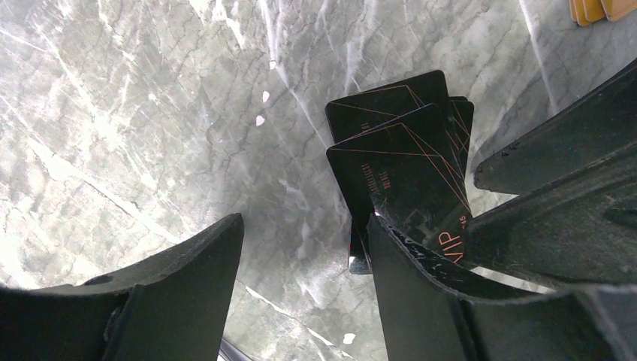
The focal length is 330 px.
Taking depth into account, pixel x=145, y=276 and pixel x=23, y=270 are 12.3 centimeters apart.
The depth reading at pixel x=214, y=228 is 12.0 centimeters.
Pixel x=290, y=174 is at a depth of 15.0 centimeters.
